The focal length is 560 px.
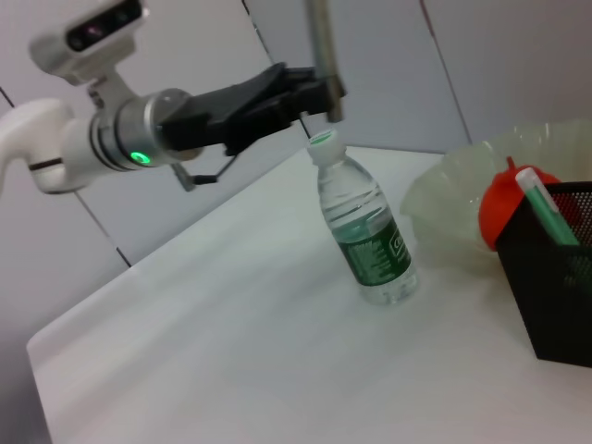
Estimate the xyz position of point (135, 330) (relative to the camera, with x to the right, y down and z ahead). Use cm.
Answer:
(-21.7, 14.0, 73.5)

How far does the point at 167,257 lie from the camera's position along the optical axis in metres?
0.898

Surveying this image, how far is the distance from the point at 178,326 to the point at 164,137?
0.322 m

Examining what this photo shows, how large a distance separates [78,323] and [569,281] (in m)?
0.702

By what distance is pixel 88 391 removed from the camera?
0.658 m

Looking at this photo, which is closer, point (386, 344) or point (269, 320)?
point (386, 344)

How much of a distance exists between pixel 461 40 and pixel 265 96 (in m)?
0.321

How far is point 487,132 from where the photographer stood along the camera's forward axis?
68.6 centimetres

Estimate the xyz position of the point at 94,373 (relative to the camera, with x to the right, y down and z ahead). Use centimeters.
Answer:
(-25.2, 18.3, 68.8)

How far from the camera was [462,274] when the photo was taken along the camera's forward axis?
53.9cm

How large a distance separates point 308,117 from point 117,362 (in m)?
0.557

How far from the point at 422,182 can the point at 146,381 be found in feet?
1.226

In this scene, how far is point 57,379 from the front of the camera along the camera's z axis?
0.715 metres

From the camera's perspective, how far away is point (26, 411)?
0.902 meters

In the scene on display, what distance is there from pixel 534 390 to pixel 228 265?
1.530 ft

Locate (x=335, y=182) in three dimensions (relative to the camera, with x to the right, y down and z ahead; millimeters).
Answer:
(30, -36, 497)

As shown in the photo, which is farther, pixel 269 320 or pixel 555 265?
pixel 269 320

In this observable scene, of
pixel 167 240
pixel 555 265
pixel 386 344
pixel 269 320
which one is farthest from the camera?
pixel 167 240

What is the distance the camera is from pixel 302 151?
1056 mm

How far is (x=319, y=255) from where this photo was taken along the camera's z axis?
2.265 ft

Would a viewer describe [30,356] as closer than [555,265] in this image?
No

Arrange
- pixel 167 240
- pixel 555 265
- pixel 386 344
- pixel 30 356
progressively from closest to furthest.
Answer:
pixel 555 265
pixel 386 344
pixel 30 356
pixel 167 240

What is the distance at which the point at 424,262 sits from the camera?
58.2 centimetres
